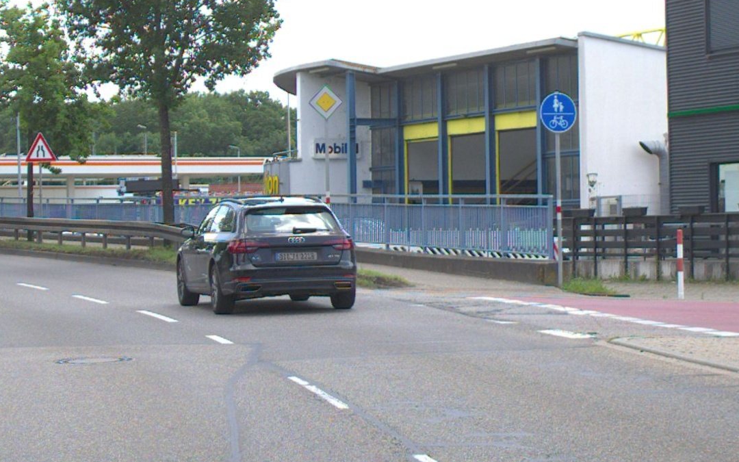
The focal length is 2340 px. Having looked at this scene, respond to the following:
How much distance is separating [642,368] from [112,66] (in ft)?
107

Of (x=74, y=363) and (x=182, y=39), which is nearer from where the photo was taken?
(x=74, y=363)

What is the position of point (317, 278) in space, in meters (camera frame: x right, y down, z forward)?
(-0.63, 0.56, 27.99)

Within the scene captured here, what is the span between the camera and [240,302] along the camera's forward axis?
95.9ft

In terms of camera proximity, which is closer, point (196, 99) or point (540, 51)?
point (196, 99)

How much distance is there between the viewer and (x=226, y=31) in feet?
160

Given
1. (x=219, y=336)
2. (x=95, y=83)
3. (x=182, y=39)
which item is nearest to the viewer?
(x=219, y=336)

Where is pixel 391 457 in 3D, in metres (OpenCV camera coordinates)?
(0.13, 1.34, 13.98)

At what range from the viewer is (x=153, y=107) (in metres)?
51.1

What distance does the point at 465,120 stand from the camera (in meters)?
71.3

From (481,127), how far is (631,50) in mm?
8089

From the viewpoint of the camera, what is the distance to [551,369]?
2059 cm

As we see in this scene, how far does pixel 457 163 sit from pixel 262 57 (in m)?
28.0

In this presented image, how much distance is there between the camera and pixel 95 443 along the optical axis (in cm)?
1511

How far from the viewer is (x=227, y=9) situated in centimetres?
4899

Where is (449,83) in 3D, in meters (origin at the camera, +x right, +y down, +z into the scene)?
(2.47, -4.51, 72.32)

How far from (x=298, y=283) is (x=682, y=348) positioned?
21.3 feet

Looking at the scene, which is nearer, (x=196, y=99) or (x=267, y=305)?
(x=267, y=305)

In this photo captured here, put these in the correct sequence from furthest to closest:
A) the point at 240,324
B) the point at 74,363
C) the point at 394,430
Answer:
the point at 240,324
the point at 74,363
the point at 394,430

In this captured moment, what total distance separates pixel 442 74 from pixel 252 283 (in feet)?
143

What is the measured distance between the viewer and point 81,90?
59874 millimetres

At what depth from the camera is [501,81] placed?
69.4 m

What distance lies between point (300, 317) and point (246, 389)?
1099 centimetres
